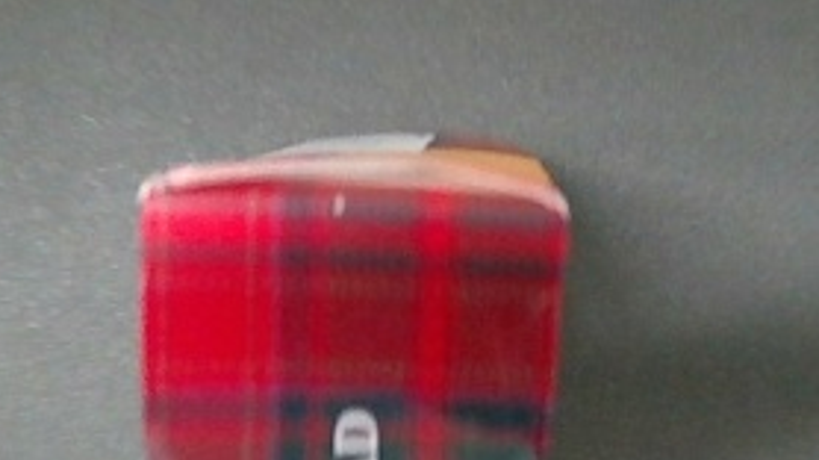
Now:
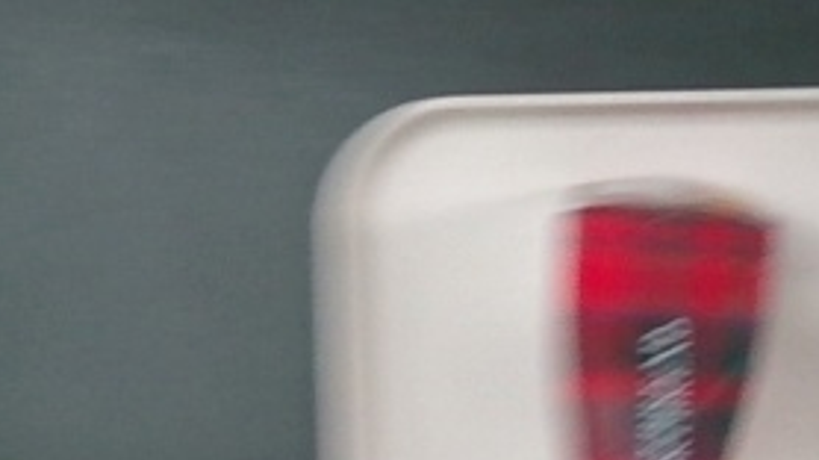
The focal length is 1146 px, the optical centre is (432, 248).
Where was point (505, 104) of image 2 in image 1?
out of view
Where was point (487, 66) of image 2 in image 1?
out of view
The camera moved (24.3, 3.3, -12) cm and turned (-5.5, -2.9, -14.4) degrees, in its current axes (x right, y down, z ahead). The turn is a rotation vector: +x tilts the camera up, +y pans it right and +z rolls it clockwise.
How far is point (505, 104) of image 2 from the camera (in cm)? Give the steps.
Same point in image 1: out of view, so can't triangulate
Depth ≈ 32.3 cm
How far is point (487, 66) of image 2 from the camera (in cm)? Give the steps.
Same point in image 1: out of view, so can't triangulate
Depth ≈ 32.4 cm
